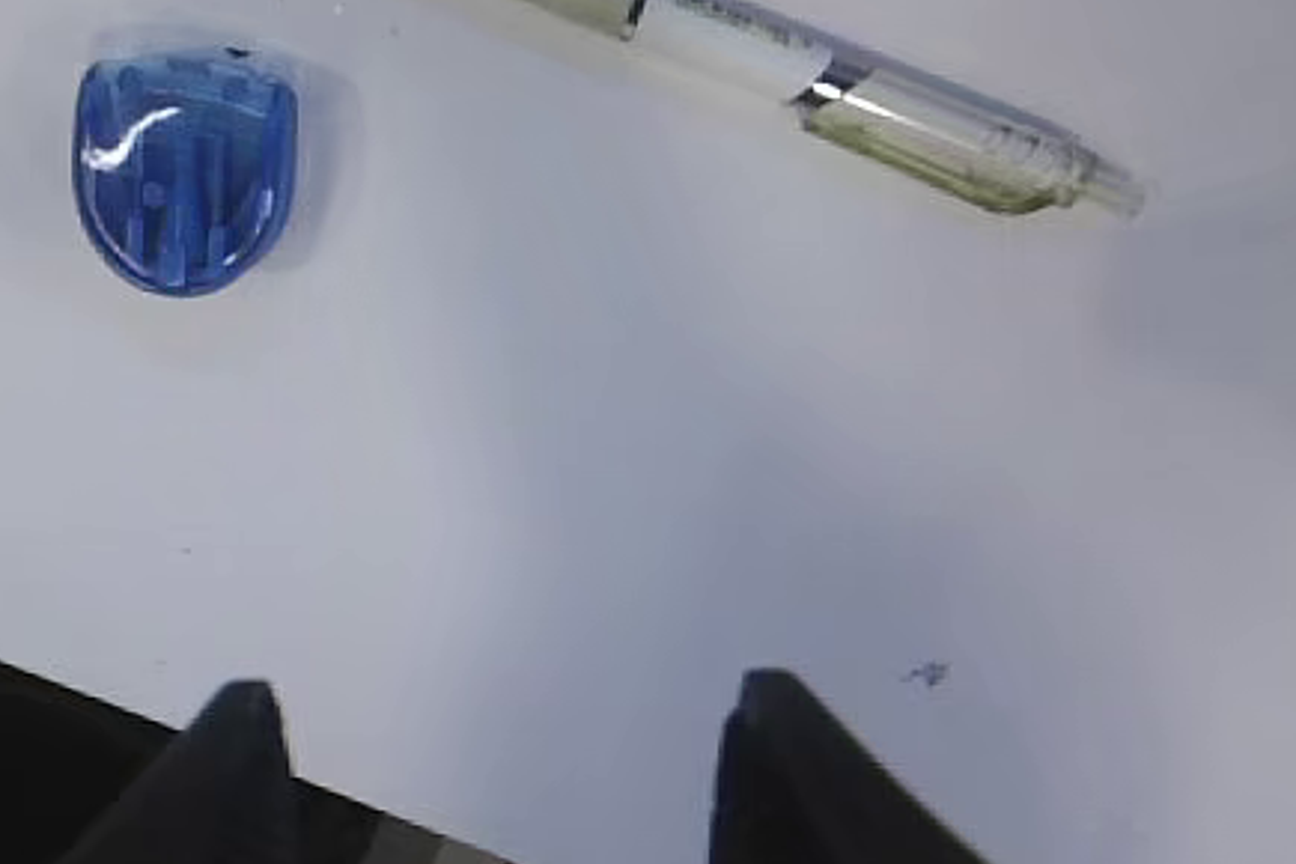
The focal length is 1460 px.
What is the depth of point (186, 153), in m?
0.254
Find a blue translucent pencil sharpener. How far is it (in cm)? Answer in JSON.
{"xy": [186, 138], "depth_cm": 25.3}
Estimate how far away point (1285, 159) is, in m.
0.261
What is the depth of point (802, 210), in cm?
26.7
